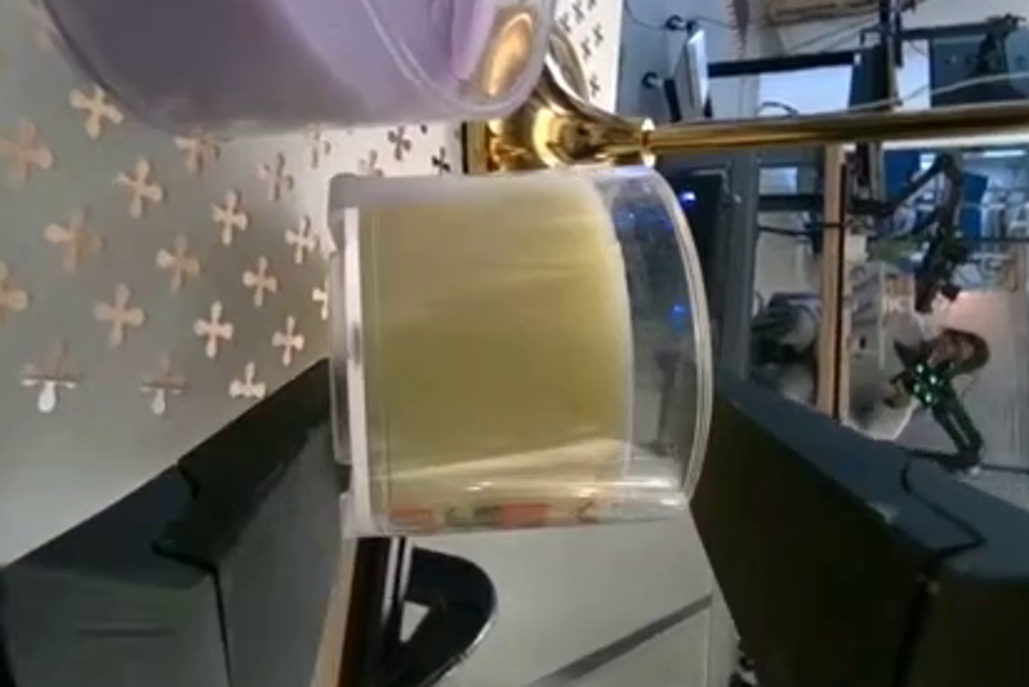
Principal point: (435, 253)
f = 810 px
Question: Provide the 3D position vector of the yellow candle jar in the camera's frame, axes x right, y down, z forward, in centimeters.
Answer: (0.8, 0.6, 9.6)

